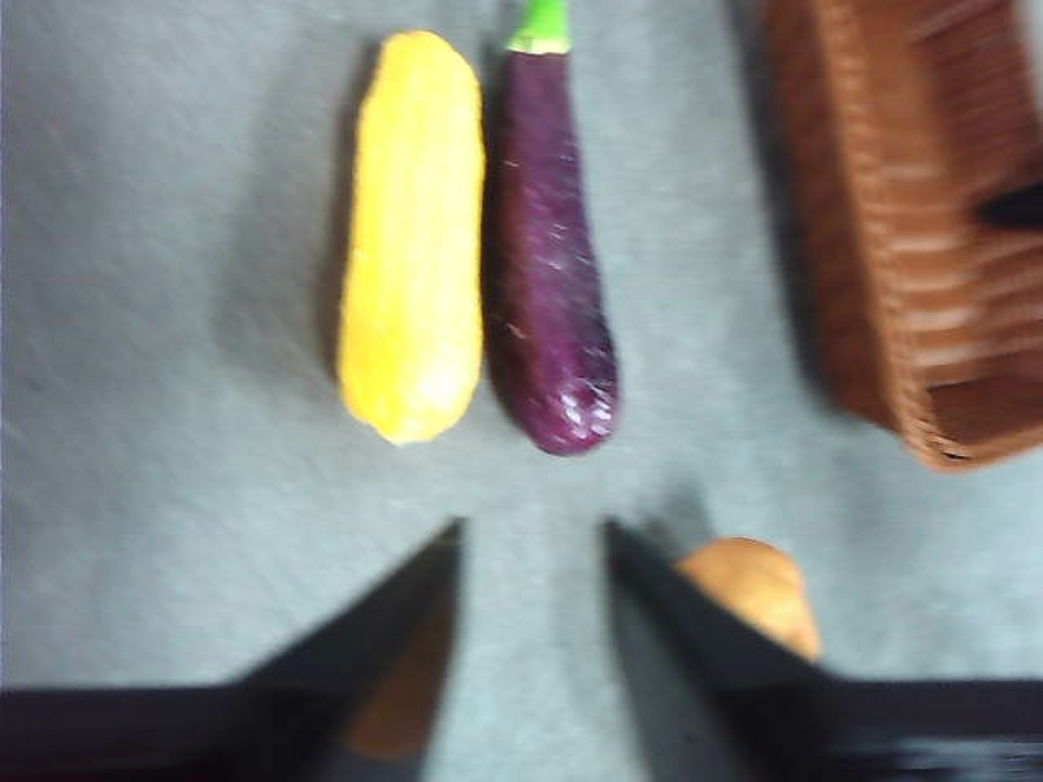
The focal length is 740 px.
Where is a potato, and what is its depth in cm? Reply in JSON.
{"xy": [753, 592], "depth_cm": 25.5}
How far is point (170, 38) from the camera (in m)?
0.219
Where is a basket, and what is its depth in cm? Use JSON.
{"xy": [913, 214], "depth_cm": 43.4}
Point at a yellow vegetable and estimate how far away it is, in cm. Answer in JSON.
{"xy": [411, 237], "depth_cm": 21.3}
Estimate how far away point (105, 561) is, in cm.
18.9
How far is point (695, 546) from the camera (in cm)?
30.8
